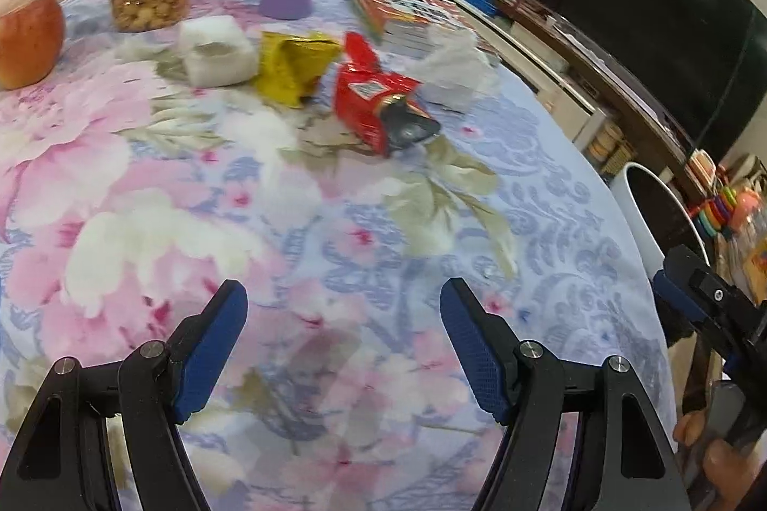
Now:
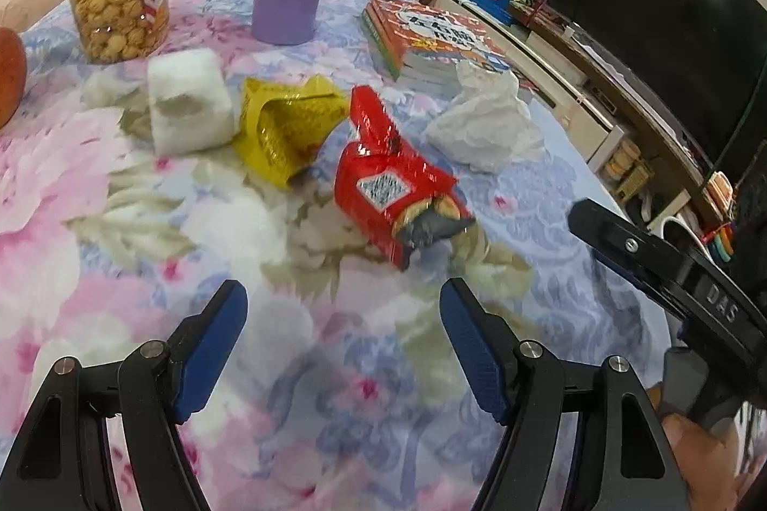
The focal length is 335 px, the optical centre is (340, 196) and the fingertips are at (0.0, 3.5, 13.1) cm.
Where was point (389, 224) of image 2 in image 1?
[373, 108]
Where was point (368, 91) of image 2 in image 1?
[356, 36]
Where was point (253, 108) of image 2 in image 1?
[270, 49]
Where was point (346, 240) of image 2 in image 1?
[343, 140]
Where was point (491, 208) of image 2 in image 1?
[460, 133]
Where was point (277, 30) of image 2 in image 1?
[281, 7]
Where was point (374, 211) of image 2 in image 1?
[362, 100]
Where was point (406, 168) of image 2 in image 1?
[385, 79]
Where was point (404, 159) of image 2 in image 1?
[384, 75]
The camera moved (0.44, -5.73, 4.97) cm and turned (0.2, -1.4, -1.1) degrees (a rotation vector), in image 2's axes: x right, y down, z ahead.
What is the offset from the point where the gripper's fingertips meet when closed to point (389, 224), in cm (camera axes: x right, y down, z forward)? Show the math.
Same point in image 1: (373, 108)
Lens distortion: small
Without the rotation = (373, 108) rotated by (-0.2, 1.4, 1.1) degrees = (383, 110)
Shift in y = 110 - 224 = -114 px
Pixels from centre = 110 - 196 = -86 px
Depth = (focal length * move down - pixels from centre * move ahead) / shift = (335 * (-5.73) - (-86) * 4.97) / (-114) = (-1919.55 - (-427.42)) / (-114) = -1492.13 / (-114) = 13.1 cm
Right of the camera = (x - centre x) * depth / focal length = (389 - 340) * 13.1 / 335 = 1.9 cm
Down from the camera = (y - centre y) * depth / focal length = (224 - 196) * 13.1 / 335 = 1.1 cm
From the fingertips = (right, down, depth) - fingertips = (1.9, 1.1, 13.1) - (0.0, 3.5, 13.1) = (1.9, -2.4, 0.0) cm
Between the fingers? no
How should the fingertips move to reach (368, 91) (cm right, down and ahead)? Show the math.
Same point in image 1: (356, 36)
Lens distortion: too large to triangulate
Estimated depth: about 16.2 cm
Right of the camera: about 1.4 cm
Down from the camera: about -5.3 cm
From the fingertips = (right, down, depth) - fingertips = (1.4, -5.3, 16.2) - (0.0, 3.5, 13.1) = (1.4, -8.8, 3.1) cm
Between the fingers? no
